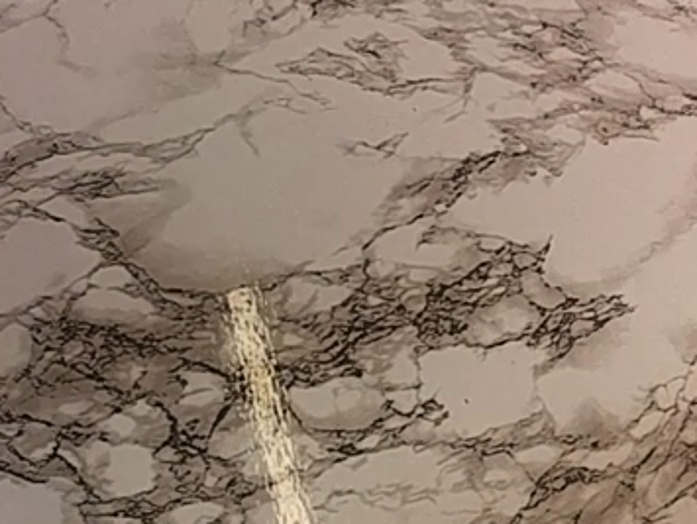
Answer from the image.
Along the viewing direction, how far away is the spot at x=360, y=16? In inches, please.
14.1 inches
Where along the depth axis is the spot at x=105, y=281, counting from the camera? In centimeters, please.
27.0 centimeters
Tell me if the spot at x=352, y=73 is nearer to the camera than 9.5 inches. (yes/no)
no
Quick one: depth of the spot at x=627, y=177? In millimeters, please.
358 millimeters
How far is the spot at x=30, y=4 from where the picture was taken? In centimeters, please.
31.6 centimeters
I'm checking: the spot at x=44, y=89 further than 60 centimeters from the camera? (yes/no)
no
